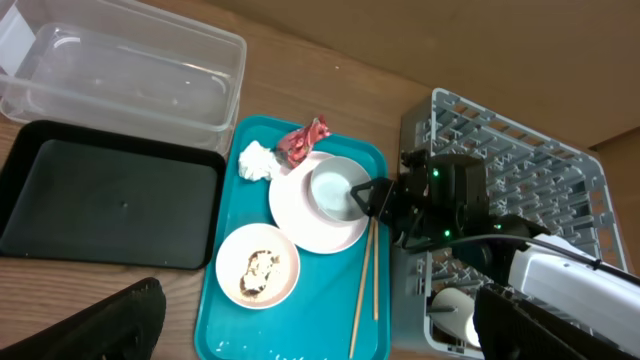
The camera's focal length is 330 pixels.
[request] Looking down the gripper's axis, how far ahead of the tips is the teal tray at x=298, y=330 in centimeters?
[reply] 27.2cm.
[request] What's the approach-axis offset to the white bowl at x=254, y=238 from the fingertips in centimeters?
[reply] 33.1cm.
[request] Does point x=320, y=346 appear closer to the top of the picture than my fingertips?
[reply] No.
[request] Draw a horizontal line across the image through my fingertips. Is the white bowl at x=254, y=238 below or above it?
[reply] Above.
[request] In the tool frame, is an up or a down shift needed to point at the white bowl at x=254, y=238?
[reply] Down.
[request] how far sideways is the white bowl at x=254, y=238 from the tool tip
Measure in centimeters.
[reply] Left 10.0cm.
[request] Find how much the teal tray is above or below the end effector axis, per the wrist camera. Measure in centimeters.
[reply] Down 34.9cm.
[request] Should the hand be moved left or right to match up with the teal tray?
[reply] Left.
